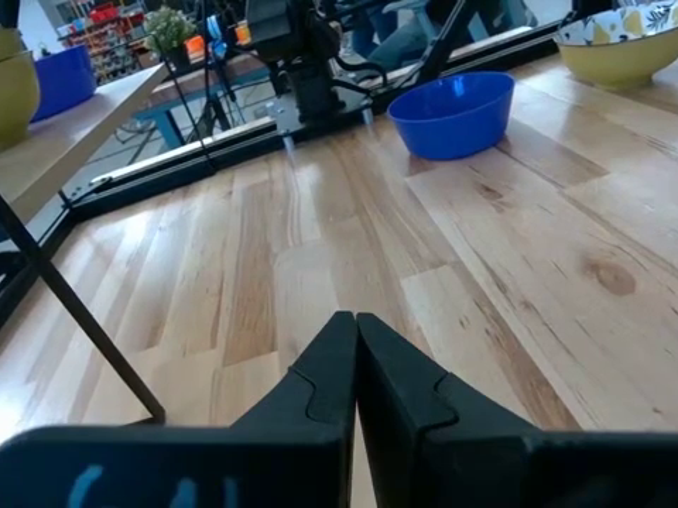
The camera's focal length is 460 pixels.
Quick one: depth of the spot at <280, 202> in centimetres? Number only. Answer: 47.7
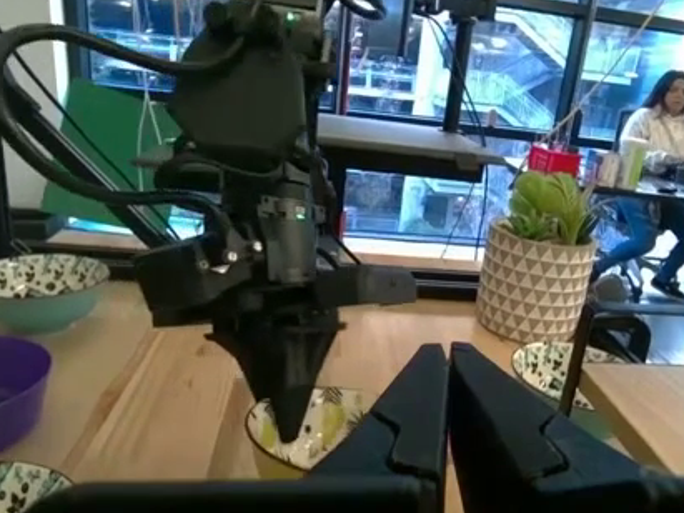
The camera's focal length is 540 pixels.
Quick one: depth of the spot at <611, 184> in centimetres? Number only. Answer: 229.2
